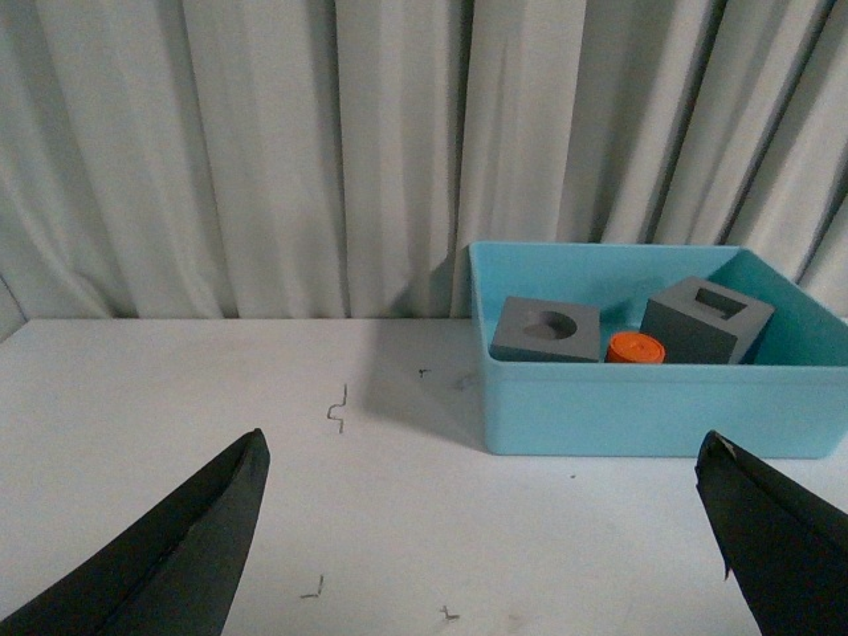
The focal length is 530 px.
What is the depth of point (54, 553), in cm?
37.2
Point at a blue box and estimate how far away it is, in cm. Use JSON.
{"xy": [802, 351], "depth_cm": 48.9}
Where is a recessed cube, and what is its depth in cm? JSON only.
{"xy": [537, 330], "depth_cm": 48.4}
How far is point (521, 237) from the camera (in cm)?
59.2
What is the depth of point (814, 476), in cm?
44.1
